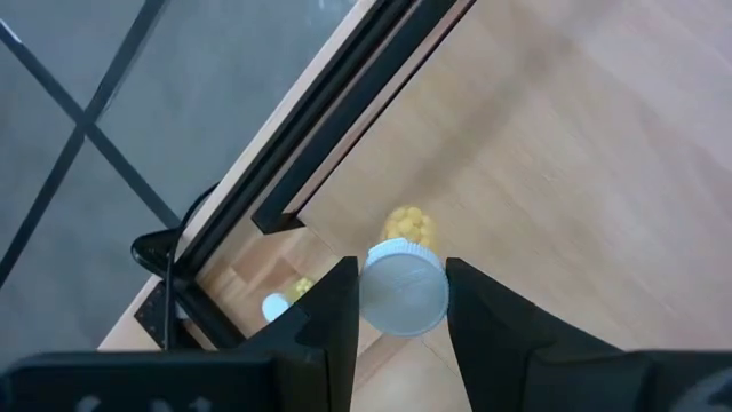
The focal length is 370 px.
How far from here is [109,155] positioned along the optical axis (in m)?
1.515

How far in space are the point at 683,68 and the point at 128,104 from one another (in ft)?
5.699

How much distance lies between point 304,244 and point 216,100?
3.857ft

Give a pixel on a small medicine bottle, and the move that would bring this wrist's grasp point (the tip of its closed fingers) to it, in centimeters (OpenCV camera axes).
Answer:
[403, 291], offset (-0.1, 0.4, -0.7)

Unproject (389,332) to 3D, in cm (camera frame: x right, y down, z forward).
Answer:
(0.6, 3.5, 10.4)

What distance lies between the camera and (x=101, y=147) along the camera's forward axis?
4.994ft

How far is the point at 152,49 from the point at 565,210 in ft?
5.414

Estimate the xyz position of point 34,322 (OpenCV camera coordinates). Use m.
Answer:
(-1.615, 0.545, 1.770)

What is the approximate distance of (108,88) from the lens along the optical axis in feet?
4.850

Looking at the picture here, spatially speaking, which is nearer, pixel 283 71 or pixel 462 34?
pixel 462 34

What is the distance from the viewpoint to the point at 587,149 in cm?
16.2

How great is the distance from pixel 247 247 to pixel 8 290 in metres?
2.191

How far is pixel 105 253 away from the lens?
1584 mm

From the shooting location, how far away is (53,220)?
1654mm

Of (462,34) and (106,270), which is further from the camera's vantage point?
(106,270)

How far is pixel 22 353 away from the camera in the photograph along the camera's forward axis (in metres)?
1.823

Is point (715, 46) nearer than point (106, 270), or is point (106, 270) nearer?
point (715, 46)

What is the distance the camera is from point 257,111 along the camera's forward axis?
129.9 cm
